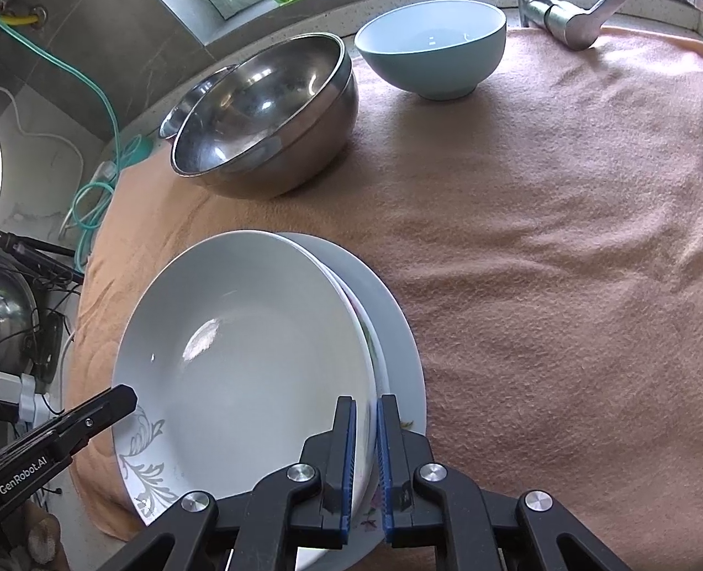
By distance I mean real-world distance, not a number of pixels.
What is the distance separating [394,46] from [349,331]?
0.227 meters

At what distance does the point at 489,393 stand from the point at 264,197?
18.4 centimetres

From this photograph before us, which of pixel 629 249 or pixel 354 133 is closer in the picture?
pixel 629 249

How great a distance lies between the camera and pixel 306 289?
0.155 m

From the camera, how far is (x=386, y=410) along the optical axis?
4.09 inches

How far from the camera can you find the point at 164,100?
487 mm

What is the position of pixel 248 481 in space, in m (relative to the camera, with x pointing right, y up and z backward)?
(-0.055, -0.100, -0.149)

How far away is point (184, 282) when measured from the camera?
0.188 m

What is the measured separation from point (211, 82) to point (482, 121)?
0.293m

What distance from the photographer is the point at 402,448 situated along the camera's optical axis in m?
0.084

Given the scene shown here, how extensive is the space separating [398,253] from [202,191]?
0.212 m

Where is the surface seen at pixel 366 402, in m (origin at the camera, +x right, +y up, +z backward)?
(0.005, -0.042, -0.119)

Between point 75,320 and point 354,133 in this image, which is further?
point 75,320

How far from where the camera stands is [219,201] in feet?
0.914

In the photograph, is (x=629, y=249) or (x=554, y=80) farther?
(x=554, y=80)

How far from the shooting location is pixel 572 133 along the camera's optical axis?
176 millimetres

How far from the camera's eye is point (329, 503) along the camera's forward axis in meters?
0.066

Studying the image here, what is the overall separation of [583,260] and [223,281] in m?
0.197

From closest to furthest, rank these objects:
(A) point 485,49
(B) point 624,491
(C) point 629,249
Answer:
1. (B) point 624,491
2. (C) point 629,249
3. (A) point 485,49

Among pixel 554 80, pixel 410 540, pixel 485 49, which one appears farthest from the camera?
pixel 554 80

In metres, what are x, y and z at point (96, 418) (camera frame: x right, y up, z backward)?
(-0.149, -0.072, -0.145)

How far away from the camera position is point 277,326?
170 mm

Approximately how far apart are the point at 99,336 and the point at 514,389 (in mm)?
400
